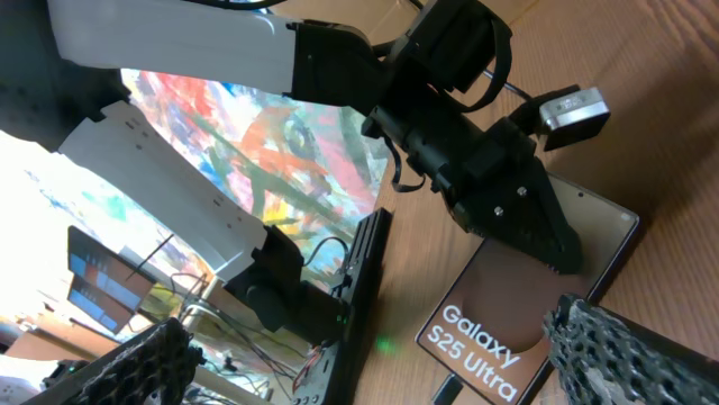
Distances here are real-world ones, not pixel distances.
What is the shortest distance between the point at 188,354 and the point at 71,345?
4608 millimetres

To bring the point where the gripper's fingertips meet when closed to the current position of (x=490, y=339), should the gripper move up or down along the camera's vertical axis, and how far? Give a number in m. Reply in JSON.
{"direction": "down", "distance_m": 0.059}

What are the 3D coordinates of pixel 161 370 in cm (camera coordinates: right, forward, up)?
(-4.3, 8.0, -3.8)

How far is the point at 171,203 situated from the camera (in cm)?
33.9

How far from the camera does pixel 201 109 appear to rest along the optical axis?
101.9cm

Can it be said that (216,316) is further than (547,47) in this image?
Yes

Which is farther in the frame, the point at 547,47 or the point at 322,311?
the point at 547,47

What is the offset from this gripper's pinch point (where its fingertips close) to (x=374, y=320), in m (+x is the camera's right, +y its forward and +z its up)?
(0.023, 0.348, -0.110)

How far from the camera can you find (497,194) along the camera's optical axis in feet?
0.815

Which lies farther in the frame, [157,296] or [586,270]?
[157,296]

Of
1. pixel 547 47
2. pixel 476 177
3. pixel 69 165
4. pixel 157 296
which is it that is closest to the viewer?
pixel 476 177

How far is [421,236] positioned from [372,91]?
240 millimetres

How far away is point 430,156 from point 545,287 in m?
0.119

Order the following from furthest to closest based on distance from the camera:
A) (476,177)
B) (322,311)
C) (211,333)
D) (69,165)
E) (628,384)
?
(211,333), (69,165), (322,311), (476,177), (628,384)

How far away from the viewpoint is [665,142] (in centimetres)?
27.1

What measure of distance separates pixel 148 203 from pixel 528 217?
31.9 centimetres

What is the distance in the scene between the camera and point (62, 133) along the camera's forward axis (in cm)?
29.1

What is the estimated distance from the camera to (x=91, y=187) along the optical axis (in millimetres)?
1489

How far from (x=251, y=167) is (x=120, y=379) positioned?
3.635 ft

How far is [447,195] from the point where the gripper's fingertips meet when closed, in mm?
177

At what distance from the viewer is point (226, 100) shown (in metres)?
0.979

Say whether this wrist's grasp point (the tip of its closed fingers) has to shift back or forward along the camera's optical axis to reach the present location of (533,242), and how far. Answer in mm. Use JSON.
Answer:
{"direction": "forward", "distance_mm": 146}

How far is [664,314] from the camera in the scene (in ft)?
0.677

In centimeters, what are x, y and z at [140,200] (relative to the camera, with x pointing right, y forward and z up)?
(-19.7, 33.1, 0.0)

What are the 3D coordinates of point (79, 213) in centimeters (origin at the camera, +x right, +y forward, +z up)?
(-128.0, 166.9, -5.7)

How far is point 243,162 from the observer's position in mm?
1123

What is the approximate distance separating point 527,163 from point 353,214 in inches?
35.96
